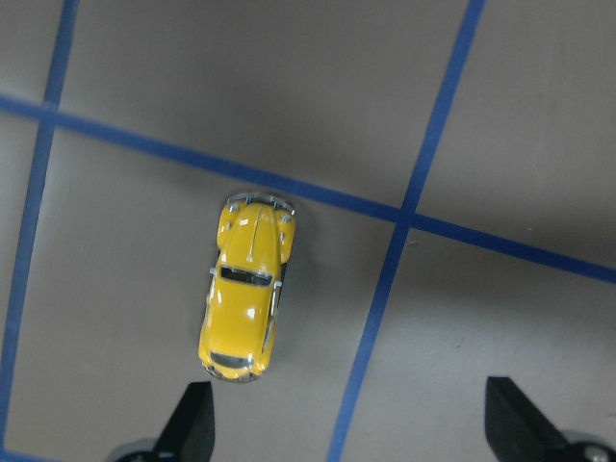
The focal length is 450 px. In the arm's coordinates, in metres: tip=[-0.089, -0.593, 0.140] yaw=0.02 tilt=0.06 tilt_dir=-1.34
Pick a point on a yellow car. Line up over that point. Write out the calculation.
Yellow car: at (255, 235)
Spot straight below the gripper: (326, 282)
Offset right in the picture ≈ -0.044 m
Offset up in the picture ≈ 0.038 m
Picture right, in the arm's axes = (cos(yaw), sin(yaw)) = (cos(0.02), sin(0.02)) = (1.000, 0.020)
Picture up, in the arm's axes = (-sin(yaw), cos(yaw)) = (-0.020, 1.000)
Move = offset right · picture right + offset up · picture up = -0.044 · (1.000, 0.020) + 0.038 · (-0.020, 1.000) = (-0.045, 0.037) m
New position = tip + move = (-0.089, -0.593) + (-0.045, 0.037) = (-0.134, -0.556) m
Distance to move = √((-0.045)² + 0.037²) = 0.058 m
Already lined up (within 0.02 m)? 0.058 ≥ 0.02, so no
